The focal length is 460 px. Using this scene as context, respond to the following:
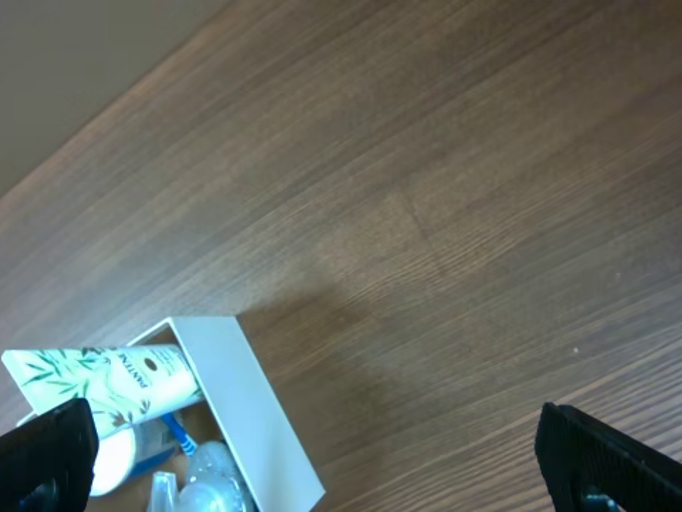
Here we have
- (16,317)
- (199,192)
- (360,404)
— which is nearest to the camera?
(360,404)

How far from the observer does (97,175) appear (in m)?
0.535

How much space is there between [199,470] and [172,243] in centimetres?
24.7

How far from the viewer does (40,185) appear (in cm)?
56.0

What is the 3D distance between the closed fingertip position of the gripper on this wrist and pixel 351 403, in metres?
0.335

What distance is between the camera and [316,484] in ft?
1.337

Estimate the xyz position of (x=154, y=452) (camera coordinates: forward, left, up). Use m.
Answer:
(0.410, 0.169, -0.178)

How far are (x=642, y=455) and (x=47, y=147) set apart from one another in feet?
2.117

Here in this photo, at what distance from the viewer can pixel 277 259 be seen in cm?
45.4

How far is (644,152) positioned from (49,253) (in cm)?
62.4

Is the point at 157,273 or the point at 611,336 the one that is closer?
the point at 611,336

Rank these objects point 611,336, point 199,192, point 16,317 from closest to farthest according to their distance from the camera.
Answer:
point 611,336, point 199,192, point 16,317

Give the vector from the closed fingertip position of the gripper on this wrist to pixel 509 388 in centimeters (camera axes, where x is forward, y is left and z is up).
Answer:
(28.4, -14.0, -7.4)

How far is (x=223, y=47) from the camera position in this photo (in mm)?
504

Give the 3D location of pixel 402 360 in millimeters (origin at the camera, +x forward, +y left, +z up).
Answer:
(407, -54, -92)

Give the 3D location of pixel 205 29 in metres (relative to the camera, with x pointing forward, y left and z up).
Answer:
(0.515, 0.154, 0.257)

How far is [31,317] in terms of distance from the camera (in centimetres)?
53.9

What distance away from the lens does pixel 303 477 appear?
0.395 meters

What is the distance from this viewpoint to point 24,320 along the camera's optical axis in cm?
54.1

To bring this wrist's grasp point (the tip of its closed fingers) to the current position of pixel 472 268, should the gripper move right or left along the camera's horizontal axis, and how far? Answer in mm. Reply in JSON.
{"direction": "right", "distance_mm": 116}

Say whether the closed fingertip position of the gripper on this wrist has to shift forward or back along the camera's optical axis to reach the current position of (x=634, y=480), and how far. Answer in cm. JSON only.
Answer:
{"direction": "back", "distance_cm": 2.6}

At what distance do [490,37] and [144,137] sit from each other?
1.251 feet

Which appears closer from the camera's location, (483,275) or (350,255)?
(483,275)

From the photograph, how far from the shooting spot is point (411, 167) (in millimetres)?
426

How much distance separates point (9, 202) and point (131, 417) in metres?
0.441

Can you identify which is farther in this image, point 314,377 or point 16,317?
point 16,317

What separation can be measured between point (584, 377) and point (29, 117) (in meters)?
0.606
